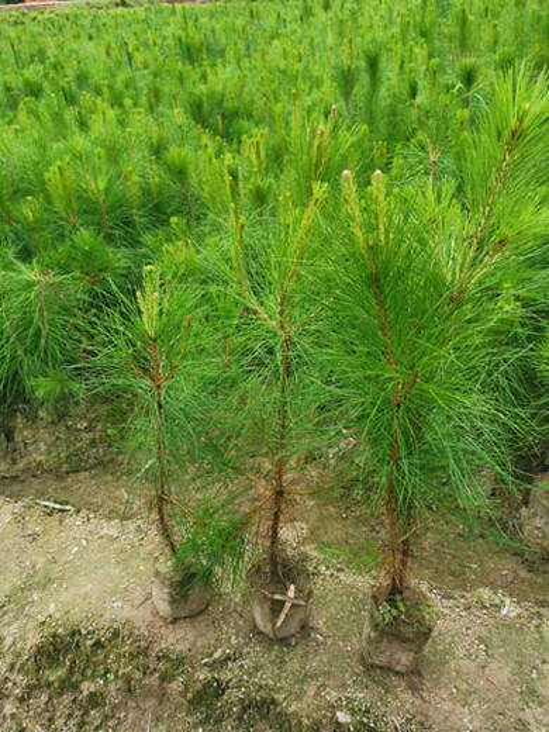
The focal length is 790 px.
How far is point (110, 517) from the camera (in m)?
1.515
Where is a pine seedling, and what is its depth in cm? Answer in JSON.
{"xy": [415, 366], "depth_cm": 87.4}
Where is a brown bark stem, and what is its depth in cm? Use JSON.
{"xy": [280, 449], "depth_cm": 114.7}
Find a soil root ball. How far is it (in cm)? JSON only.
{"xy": [280, 598], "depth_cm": 120.1}
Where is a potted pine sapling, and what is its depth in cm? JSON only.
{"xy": [273, 396], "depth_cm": 104.0}
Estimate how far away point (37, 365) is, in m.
1.544
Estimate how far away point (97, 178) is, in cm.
157.6
